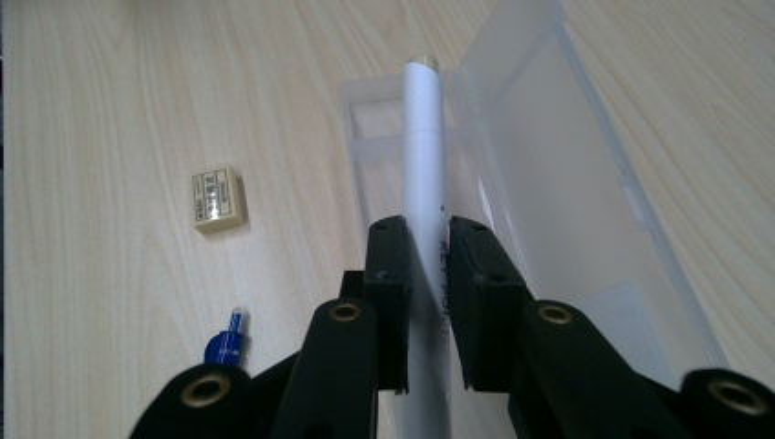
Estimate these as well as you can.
[request] How far away does the white pen sit from the point where this was shot? Roughly is fine. Tell me briefly.
[reply] 8 centimeters from the camera.
[request] distance from the small cream eraser @ (218,209) to the white pen @ (426,401)? Roughly is fine. Tell me briefly.
[reply] About 16 centimeters.
[request] Give your best guess for how wide the small cream eraser is. Roughly is fine. Tell me briefly.
[reply] It's about 2 centimeters across.
[request] Camera-to-small cream eraser range? Roughly is fine. Tell me briefly.
[reply] 20 centimeters.
[request] How long is the small cream eraser please? Roughly is fine. Tell me briefly.
[reply] It's about 3 centimeters long.
